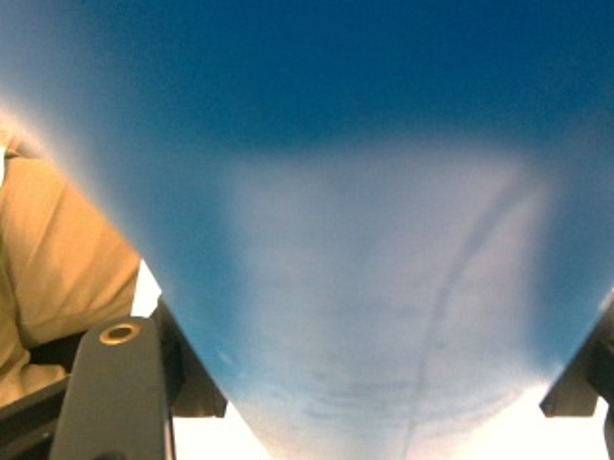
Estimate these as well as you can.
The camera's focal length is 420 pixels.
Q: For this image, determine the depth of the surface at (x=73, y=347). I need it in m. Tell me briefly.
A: The range from the camera to the surface at (x=73, y=347) is 0.389 metres.
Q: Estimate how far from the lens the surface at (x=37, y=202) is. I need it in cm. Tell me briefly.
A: The camera is separated from the surface at (x=37, y=202) by 35.9 centimetres.
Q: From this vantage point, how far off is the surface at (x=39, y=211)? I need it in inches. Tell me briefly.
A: Relative to the camera, the surface at (x=39, y=211) sits at a depth of 14.0 inches.
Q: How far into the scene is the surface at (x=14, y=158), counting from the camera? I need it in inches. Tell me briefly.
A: The depth of the surface at (x=14, y=158) is 15.8 inches.
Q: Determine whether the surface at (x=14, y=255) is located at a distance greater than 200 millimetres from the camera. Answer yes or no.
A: Yes
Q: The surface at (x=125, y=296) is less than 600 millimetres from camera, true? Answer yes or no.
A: Yes
